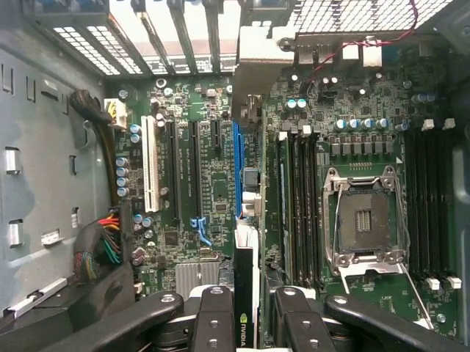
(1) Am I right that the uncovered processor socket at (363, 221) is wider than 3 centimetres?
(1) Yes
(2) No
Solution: 1
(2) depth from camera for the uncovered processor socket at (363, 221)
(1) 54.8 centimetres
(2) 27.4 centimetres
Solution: 2
